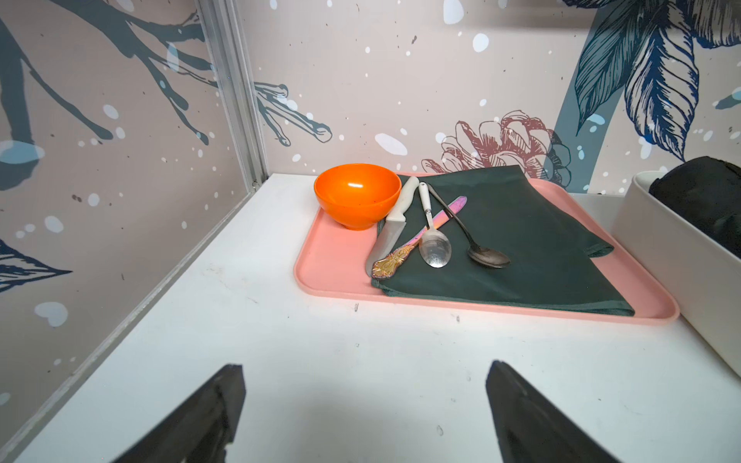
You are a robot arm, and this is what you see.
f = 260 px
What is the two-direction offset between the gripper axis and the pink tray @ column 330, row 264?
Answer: 2 inches left, 3 inches down
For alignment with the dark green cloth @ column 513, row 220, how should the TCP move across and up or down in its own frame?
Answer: 8 inches right, 3 inches down
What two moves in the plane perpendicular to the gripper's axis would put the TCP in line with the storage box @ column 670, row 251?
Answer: 12 inches right, 2 inches down
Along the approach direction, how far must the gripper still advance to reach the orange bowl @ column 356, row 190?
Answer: 11 inches
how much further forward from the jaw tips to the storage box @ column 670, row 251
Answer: 6 inches
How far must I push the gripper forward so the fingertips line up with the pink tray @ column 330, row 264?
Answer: 7 inches
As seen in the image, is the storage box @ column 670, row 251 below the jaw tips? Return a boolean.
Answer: False
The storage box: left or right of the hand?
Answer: Right
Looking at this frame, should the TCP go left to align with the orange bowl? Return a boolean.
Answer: True
